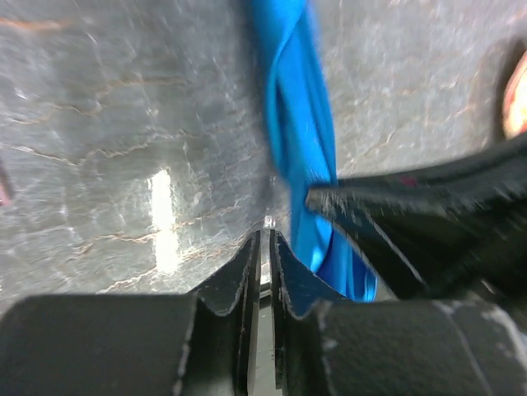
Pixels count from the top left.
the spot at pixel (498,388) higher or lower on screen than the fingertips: lower
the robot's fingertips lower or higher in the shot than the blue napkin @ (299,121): lower
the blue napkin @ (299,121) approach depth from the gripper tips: 8.5cm
